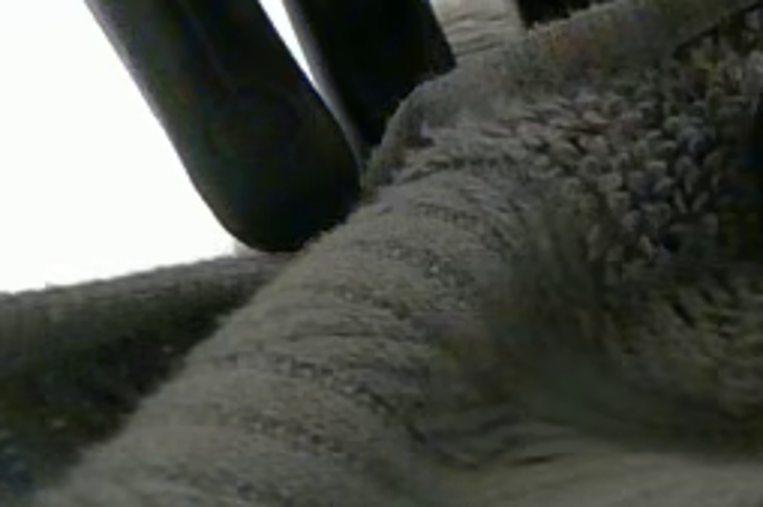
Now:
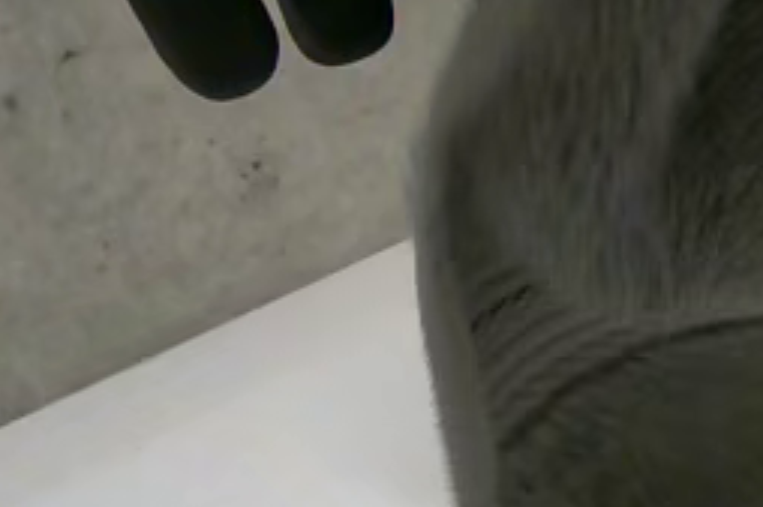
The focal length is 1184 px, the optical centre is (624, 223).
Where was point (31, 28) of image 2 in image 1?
out of view
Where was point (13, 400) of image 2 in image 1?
out of view
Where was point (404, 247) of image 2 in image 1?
out of view
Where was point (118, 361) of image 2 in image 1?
out of view
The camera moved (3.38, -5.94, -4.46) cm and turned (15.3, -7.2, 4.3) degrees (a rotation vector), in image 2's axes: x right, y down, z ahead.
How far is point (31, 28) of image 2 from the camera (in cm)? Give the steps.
Same point in image 1: out of view, so can't triangulate
Estimated depth: about 61.1 cm
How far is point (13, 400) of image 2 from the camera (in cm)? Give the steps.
Same point in image 1: out of view, so can't triangulate
Estimated depth: about 59.9 cm
